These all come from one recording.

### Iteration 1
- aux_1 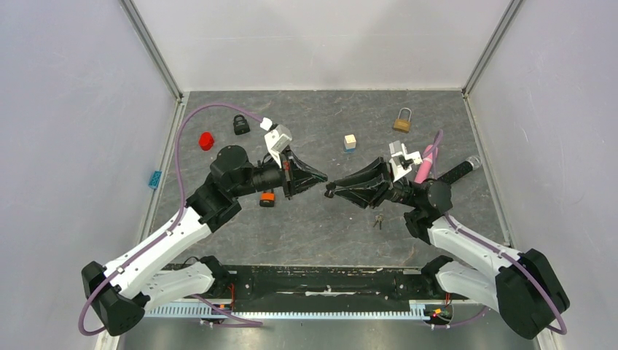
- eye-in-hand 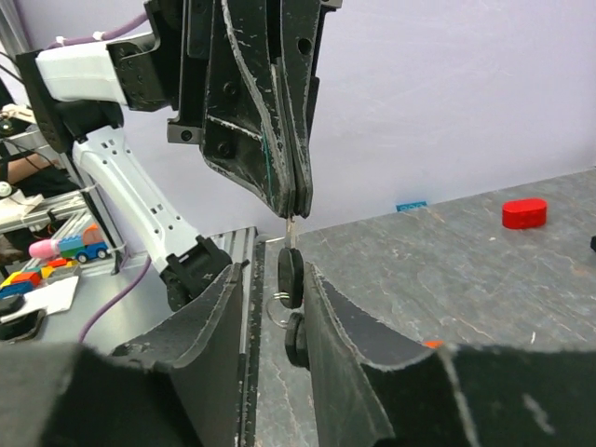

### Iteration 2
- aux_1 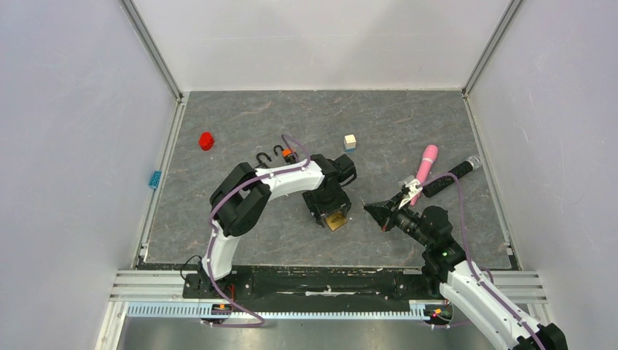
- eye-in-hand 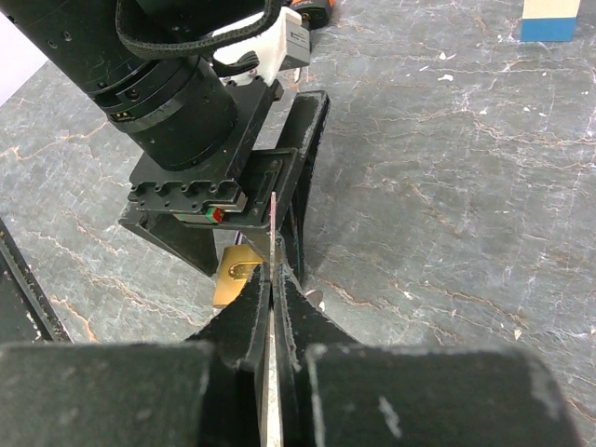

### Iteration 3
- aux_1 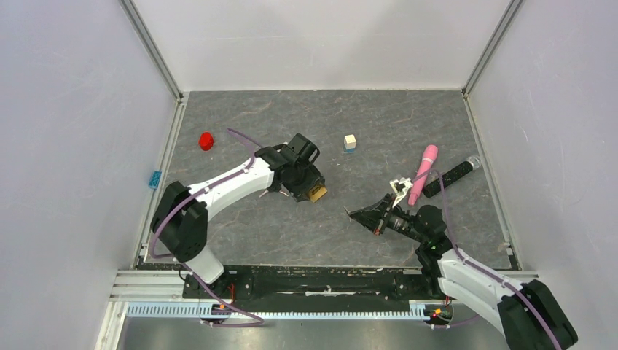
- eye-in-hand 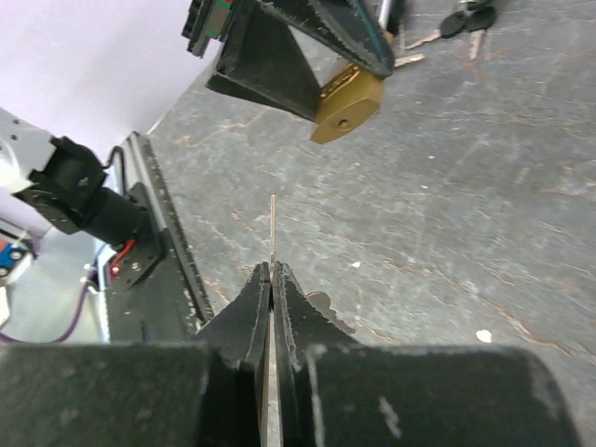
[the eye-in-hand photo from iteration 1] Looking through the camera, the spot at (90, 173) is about 50 cm away.
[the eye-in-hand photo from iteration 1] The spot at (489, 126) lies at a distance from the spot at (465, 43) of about 17 cm.
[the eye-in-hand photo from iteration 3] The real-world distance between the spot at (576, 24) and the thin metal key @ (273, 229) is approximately 27 cm.
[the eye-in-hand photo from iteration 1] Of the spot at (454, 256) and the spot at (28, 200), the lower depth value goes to the spot at (454, 256).
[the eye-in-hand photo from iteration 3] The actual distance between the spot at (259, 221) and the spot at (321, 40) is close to 22 cm.
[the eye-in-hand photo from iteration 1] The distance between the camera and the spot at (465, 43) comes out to 71 cm.
